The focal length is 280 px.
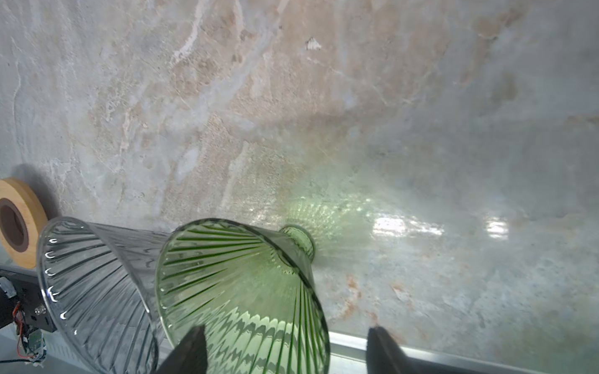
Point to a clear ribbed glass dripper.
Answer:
(98, 300)

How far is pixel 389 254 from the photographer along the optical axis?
7.05 inches

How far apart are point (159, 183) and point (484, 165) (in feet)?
0.769

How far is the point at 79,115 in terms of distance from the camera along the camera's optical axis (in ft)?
0.839

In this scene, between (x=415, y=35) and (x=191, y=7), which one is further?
(x=191, y=7)

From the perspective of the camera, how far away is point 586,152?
0.134m

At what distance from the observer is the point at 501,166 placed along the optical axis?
0.481 ft

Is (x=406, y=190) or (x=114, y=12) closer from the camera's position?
(x=406, y=190)

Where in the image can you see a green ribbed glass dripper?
(245, 313)

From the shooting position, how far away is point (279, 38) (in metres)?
0.171

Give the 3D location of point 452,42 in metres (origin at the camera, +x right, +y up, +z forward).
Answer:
(0.075, 0.067, 0.141)

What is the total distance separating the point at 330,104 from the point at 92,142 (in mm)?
232

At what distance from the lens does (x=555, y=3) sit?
125mm

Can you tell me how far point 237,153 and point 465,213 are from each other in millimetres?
147

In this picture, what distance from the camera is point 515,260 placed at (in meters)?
0.155

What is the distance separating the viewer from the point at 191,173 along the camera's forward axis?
0.223m

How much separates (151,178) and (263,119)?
123 mm

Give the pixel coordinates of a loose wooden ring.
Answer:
(17, 222)

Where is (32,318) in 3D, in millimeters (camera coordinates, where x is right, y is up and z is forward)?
(-375, -173, 380)

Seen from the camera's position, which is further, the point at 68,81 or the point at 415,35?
the point at 68,81
